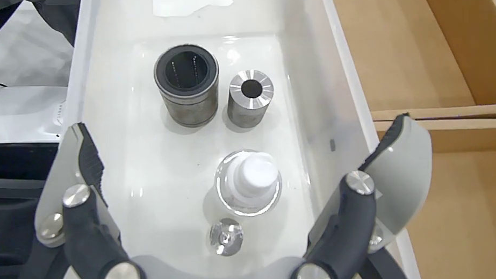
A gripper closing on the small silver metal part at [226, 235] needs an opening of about 2.4 centimeters.
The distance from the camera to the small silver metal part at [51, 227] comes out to 7.9 centimeters.
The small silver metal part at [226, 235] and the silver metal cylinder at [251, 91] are 11.9 centimeters apart.
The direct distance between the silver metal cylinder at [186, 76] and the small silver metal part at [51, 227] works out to 17.6 centimeters.
